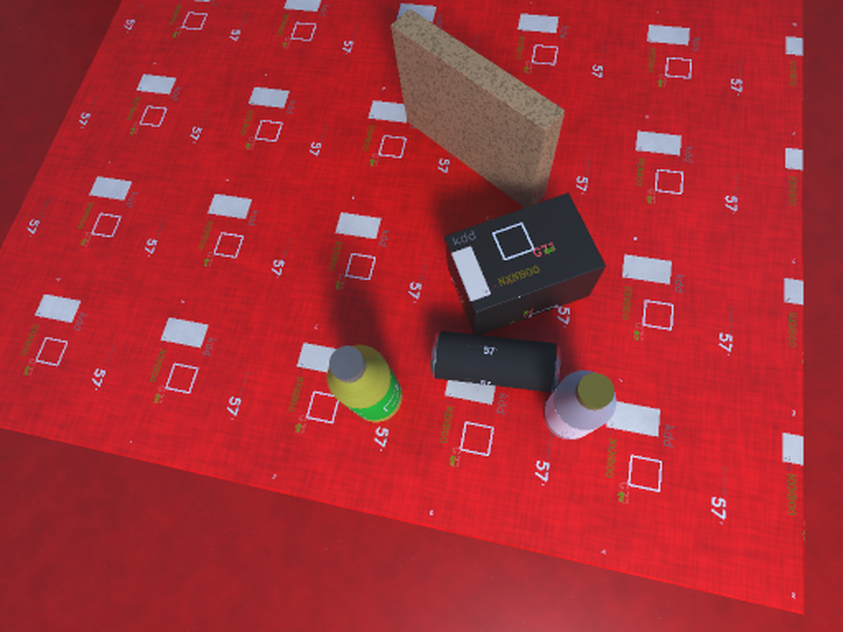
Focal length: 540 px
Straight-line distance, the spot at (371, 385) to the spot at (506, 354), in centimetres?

15.4 cm

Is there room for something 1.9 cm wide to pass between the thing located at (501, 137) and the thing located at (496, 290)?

yep

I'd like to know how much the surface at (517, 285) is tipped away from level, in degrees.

1°

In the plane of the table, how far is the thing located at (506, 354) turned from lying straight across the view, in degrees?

8°

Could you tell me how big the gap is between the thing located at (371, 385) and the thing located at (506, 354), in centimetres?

3.7 cm

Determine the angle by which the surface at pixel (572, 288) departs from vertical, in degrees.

0°

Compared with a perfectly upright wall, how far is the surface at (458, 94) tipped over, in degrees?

0°

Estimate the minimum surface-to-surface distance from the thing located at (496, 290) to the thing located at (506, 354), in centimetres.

0.6 cm

